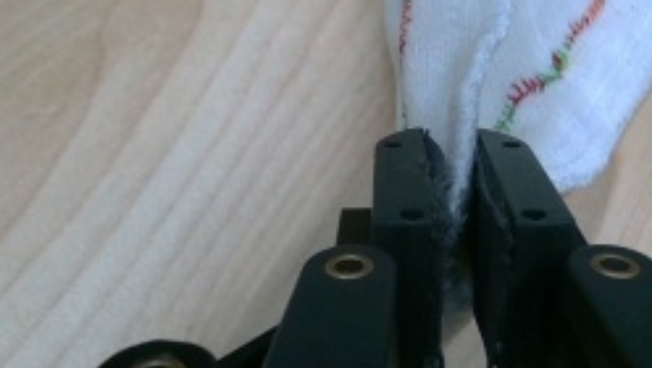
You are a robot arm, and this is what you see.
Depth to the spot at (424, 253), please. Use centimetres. Close to 8.2 centimetres.
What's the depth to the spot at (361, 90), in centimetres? It's roughly 15.1 centimetres from the lens.
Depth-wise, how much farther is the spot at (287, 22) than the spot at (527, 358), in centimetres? Roughly 7.8 centimetres farther from the camera.
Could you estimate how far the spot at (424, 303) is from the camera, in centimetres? I'd say 8.4 centimetres.
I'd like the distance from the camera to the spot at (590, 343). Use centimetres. It's 6.6 centimetres away.
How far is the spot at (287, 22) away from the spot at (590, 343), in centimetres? It comes to 12.3 centimetres.
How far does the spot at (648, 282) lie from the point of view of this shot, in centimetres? Approximately 6.8 centimetres.
